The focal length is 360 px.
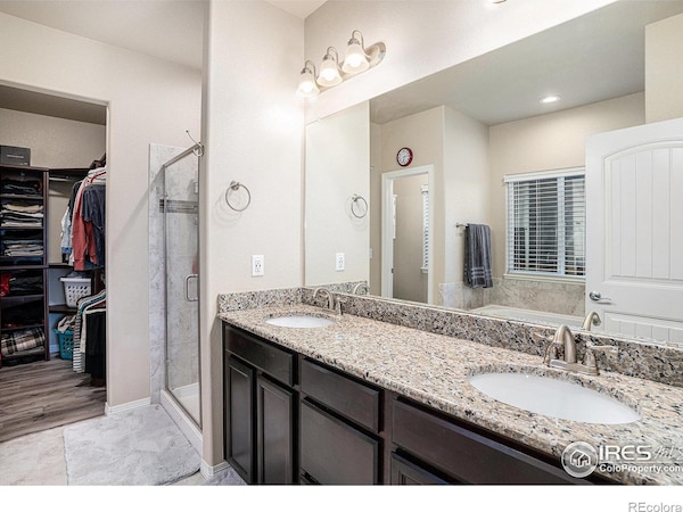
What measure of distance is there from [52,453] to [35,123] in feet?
11.8

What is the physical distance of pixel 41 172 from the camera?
379 cm

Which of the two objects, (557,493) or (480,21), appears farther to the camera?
(480,21)

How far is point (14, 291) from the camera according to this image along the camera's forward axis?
146 inches

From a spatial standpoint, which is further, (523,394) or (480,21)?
(480,21)

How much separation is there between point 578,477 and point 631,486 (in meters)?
0.08

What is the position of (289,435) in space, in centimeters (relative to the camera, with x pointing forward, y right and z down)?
(146, -21, 72)

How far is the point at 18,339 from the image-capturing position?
371 centimetres

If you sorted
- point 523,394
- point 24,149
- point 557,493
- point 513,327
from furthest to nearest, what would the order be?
point 24,149 → point 513,327 → point 523,394 → point 557,493

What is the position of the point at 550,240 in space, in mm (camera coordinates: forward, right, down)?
(1294, 740, -55)

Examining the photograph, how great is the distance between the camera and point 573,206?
1231 millimetres

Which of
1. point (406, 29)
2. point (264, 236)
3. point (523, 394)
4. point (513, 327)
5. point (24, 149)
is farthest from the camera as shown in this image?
point (24, 149)

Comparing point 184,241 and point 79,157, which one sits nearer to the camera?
point 184,241

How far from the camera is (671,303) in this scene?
3.51 ft

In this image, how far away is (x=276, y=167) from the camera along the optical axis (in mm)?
2200

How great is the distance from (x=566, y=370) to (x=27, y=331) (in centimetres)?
491

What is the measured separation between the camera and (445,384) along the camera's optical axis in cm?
101

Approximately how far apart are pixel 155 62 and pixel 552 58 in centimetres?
280

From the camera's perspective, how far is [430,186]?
65.8 inches

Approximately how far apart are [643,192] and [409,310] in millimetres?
964

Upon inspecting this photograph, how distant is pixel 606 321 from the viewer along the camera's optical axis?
1.18m

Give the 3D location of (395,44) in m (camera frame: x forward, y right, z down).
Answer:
(1.79, 0.27, -1.04)

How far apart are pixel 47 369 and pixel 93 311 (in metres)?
1.13
